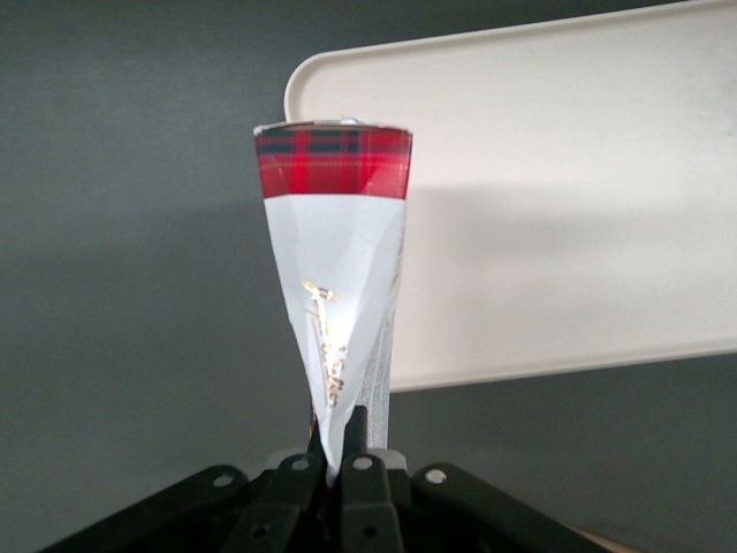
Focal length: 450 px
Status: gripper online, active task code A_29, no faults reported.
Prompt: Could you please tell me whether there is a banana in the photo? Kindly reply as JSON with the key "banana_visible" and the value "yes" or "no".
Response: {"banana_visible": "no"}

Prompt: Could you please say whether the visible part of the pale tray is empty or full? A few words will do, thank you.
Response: It appears empty.

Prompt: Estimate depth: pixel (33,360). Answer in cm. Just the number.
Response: 38.2

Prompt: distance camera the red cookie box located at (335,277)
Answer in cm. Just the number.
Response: 12.7

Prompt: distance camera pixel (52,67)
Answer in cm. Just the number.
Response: 32.1

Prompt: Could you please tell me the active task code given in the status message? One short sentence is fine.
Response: The active task code is A_29.

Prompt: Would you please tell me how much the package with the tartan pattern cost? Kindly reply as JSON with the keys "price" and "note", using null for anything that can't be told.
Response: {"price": null, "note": "Sorry, the price can't be told from this photo."}

